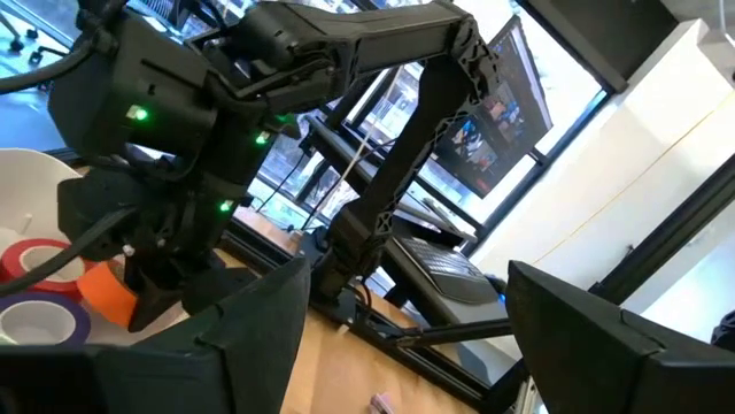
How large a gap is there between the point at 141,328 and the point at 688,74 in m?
4.06

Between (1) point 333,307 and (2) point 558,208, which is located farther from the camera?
(2) point 558,208

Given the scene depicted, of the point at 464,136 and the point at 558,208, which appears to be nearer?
the point at 464,136

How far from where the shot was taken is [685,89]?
3.02 m

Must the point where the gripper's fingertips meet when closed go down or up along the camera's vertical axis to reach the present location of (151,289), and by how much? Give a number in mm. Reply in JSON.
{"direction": "down", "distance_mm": 39}

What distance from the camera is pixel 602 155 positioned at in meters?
3.14

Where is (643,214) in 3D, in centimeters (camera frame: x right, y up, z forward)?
(239.9, -3.2, 324.0)

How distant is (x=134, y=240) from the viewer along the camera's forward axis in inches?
9.14

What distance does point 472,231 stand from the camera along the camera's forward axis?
3.64 meters

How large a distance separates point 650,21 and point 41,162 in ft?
13.44

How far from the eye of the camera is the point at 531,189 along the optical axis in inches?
138.01

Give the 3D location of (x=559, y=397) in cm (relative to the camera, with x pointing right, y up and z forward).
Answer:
(4.1, -4.0, 8.0)

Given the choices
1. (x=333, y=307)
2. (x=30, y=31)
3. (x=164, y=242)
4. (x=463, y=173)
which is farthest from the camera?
(x=30, y=31)

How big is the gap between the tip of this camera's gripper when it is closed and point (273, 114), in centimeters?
17.4

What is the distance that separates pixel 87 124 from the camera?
0.610 feet

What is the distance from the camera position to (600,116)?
320.3cm

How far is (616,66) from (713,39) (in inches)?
27.14

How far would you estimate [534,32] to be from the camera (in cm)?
317.8

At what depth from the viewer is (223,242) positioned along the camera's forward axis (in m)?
0.53

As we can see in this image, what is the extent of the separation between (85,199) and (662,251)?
69.6 cm

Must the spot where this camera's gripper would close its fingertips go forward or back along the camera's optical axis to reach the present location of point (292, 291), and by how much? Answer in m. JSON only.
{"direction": "back", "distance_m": 0.022}

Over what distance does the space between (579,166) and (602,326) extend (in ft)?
11.74

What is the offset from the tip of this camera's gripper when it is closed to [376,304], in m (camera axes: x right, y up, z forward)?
(0.000, -0.158, 0.595)

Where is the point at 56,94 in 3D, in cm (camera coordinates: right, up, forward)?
(-17.3, 6.4, 20.2)

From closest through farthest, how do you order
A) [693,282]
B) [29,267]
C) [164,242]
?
[164,242], [29,267], [693,282]

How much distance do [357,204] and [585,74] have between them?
3.58 m

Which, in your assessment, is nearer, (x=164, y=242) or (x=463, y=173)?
(x=164, y=242)
